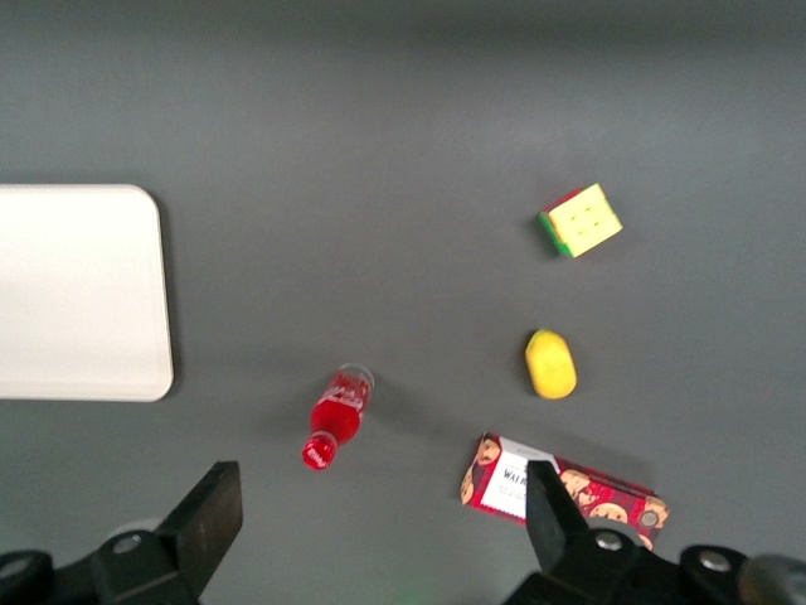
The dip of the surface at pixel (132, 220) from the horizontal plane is 0°.
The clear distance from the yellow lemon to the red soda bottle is 7.2 inches.
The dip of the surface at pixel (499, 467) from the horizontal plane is 2°.
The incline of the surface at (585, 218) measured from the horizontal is 3°.
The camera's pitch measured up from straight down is 10°.
